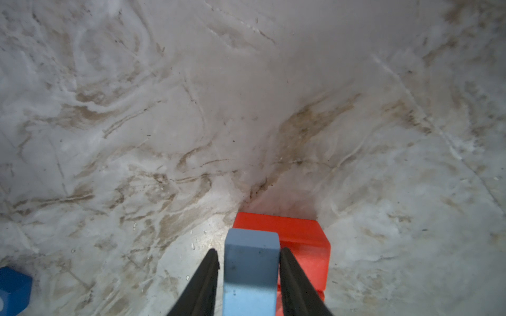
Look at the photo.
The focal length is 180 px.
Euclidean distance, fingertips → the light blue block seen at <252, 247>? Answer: ~0.4 inches
